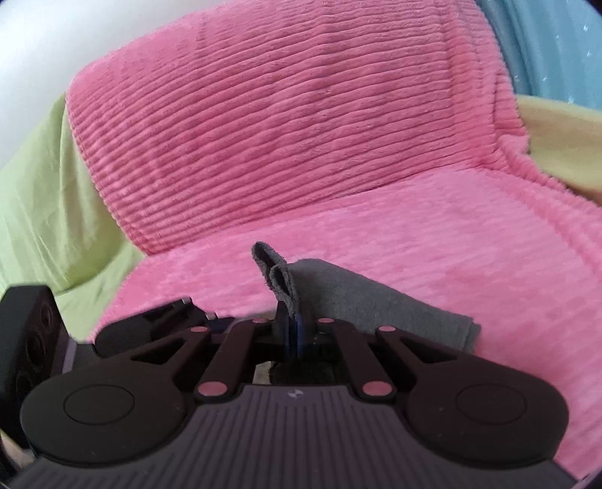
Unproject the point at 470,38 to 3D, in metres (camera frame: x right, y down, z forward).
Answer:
(0.311, -0.363, 0.334)

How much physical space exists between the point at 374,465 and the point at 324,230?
1.330ft

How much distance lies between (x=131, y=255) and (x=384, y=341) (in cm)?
63.6

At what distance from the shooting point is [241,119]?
42.2cm

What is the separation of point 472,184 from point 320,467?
492 mm

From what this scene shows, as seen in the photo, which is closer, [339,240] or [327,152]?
[339,240]

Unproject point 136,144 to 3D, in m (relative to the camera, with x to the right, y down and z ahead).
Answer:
(-0.283, -0.170, 0.418)

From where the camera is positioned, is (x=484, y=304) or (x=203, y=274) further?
(x=203, y=274)

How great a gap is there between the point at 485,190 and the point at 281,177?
34.7 centimetres

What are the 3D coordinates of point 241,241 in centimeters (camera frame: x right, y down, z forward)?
(-9.6, 0.2, 47.9)

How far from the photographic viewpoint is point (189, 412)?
0.047 meters

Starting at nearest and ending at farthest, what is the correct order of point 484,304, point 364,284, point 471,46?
point 364,284, point 484,304, point 471,46

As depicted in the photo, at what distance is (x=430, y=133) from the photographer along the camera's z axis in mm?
448

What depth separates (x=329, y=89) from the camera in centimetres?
41.0

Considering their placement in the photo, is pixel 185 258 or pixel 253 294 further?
pixel 185 258

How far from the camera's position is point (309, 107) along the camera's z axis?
0.421m

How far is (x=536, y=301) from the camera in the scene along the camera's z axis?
0.192 metres

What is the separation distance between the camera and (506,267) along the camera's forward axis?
244 millimetres

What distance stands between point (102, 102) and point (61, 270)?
475 millimetres

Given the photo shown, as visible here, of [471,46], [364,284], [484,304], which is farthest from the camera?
[471,46]

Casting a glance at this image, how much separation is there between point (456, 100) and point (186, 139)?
48.8cm

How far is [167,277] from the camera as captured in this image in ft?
1.498

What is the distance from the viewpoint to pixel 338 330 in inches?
3.59
